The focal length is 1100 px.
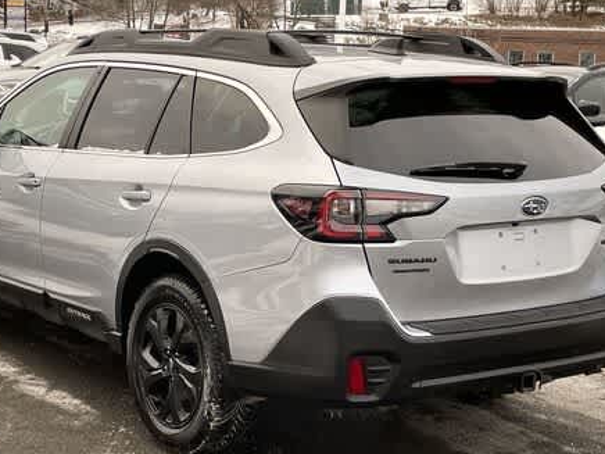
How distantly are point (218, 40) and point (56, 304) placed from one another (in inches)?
59.5

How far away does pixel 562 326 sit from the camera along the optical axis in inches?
165

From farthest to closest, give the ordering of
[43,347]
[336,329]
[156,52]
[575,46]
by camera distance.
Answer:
1. [575,46]
2. [43,347]
3. [156,52]
4. [336,329]

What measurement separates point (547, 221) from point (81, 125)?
2271mm

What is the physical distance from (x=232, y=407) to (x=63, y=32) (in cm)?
6725

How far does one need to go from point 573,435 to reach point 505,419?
343mm

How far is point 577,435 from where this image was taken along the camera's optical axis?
5.07 m

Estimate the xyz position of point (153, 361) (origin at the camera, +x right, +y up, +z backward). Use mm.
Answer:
(-633, -571, -4657)

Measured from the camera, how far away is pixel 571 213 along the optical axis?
4.28 m

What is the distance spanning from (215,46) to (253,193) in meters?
0.94

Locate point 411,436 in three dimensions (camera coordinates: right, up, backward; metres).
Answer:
(0.49, -0.94, -4.96)

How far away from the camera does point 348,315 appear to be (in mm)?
3807

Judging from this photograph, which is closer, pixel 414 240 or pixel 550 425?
pixel 414 240

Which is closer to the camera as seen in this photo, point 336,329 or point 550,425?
point 336,329

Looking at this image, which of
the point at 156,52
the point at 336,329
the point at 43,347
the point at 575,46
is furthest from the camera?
the point at 575,46

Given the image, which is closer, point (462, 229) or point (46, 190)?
point (462, 229)

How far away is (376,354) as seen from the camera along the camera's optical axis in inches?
151

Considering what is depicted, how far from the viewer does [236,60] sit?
458cm

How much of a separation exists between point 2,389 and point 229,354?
5.78ft

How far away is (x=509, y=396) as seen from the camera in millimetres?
5638

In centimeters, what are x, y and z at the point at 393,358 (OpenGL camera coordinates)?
(32, -46, -386)

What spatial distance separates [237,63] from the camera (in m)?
4.57

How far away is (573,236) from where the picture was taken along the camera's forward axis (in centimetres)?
432
